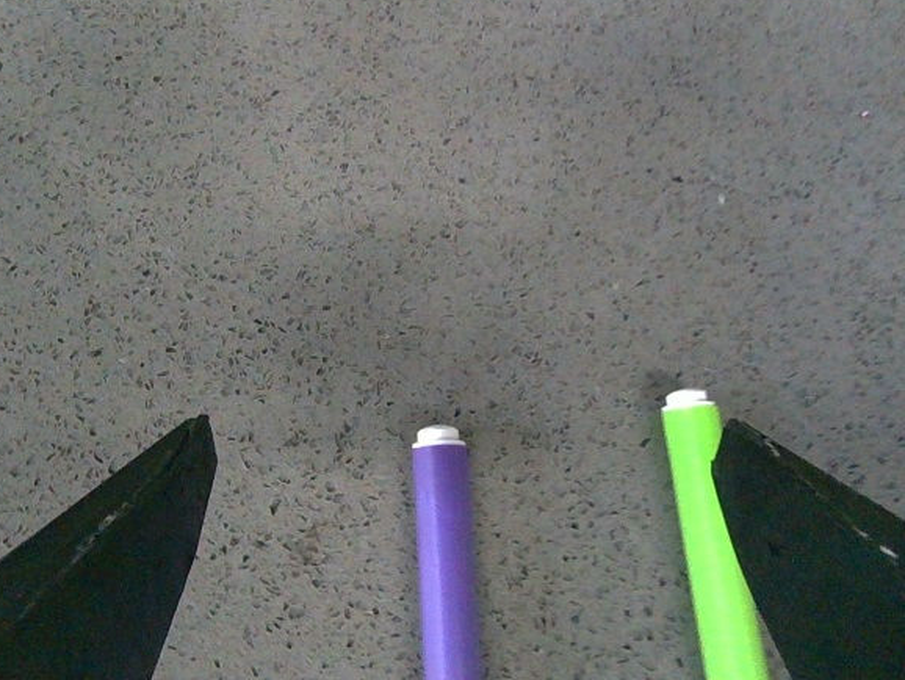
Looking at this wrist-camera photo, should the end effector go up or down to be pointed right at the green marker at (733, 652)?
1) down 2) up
1

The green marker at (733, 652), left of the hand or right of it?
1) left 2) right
2

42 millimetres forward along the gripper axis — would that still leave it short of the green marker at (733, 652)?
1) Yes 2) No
2

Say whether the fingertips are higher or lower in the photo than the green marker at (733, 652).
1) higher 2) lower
1

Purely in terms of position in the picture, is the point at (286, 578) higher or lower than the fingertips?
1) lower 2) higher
1

